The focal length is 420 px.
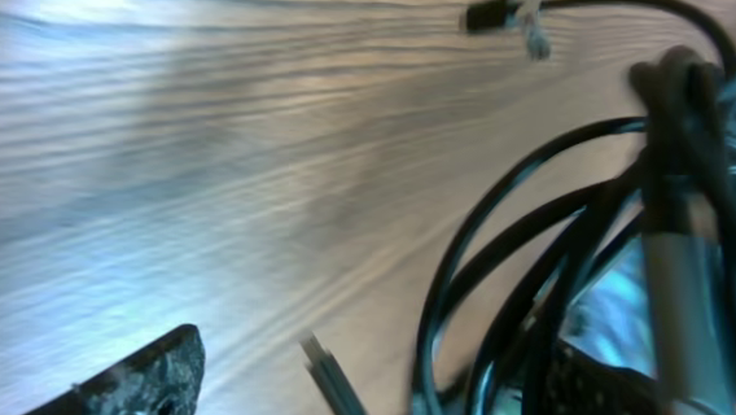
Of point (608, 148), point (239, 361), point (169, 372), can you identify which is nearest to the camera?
point (169, 372)

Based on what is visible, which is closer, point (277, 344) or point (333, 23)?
point (333, 23)

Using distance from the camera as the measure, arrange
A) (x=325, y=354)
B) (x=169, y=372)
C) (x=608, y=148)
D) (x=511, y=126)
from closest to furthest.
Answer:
(x=169, y=372), (x=325, y=354), (x=511, y=126), (x=608, y=148)

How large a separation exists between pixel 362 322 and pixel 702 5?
0.600 metres

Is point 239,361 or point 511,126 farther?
point 511,126

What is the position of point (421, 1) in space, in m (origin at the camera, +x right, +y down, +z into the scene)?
(0.030, -0.116, 0.235)

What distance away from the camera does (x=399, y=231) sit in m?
0.296

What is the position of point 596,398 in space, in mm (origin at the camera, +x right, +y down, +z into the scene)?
(38, 31, 69)

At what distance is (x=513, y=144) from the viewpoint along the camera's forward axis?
1.154ft

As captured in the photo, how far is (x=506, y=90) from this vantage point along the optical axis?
1.040 feet

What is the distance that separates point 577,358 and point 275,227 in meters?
0.175

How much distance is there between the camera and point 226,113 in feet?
0.614

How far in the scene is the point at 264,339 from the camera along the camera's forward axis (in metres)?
0.251

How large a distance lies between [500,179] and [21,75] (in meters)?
0.312

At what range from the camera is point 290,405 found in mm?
288

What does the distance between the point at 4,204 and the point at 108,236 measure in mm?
36

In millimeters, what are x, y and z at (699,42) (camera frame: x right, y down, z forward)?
(462, -230, 572)

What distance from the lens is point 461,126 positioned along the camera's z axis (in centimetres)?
29.8

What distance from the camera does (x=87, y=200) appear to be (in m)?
0.165

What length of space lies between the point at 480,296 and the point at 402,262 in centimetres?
14.0

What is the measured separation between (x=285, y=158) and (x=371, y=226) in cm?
8.3

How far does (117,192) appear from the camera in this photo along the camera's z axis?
170 millimetres
